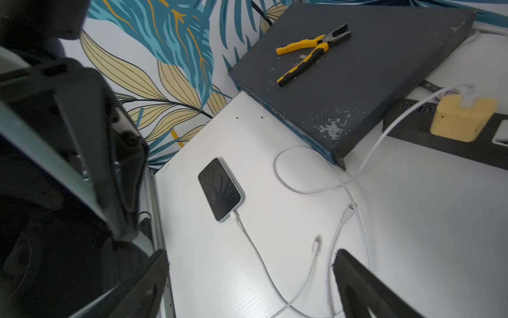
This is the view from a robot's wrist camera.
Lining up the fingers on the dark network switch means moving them 7.3 in right and 2.2 in up.
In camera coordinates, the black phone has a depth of 15.8 in.
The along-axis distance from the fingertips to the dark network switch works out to 10.7 in.
